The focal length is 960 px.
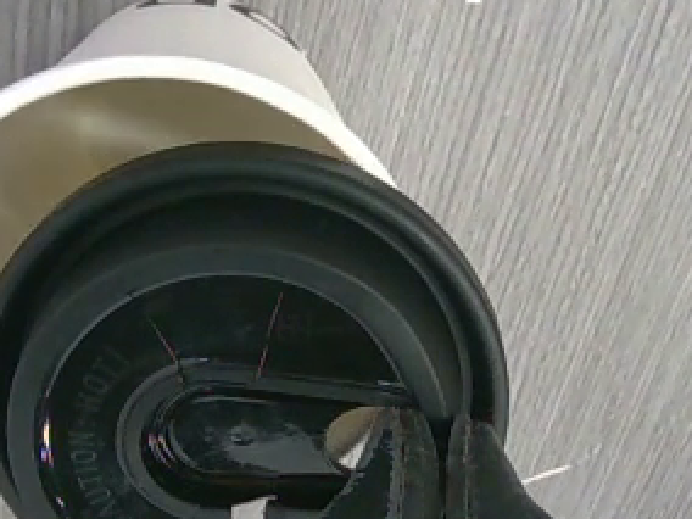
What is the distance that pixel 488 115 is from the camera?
27.1 cm

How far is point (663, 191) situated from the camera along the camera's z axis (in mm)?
286

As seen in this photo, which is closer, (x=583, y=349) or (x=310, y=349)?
(x=310, y=349)

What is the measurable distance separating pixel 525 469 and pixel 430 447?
0.217 meters

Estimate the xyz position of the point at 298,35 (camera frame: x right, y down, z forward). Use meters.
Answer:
(-0.012, -0.058, 0.257)

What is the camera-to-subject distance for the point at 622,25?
0.857ft

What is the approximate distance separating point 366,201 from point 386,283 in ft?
0.045

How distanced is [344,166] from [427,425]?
42 millimetres

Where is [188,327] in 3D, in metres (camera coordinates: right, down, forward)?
(-0.023, 0.010, 0.144)

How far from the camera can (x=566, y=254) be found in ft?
0.961

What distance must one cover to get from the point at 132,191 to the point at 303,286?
3.0 cm

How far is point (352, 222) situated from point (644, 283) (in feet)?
0.591

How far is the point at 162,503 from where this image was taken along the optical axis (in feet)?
0.501

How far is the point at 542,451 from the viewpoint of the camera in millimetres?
329

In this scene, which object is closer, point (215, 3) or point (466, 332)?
point (466, 332)

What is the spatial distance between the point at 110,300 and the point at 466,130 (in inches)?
6.06

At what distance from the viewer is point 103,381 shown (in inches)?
5.78

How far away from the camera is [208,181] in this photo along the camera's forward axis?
0.147 meters

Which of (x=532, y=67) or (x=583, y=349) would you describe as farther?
(x=583, y=349)

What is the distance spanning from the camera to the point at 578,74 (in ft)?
0.875

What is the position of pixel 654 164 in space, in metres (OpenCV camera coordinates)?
(0.093, -0.029, 0.281)

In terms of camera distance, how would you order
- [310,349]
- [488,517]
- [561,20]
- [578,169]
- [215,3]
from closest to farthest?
[488,517]
[310,349]
[215,3]
[561,20]
[578,169]

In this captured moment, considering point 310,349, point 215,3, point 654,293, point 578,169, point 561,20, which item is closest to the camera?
point 310,349
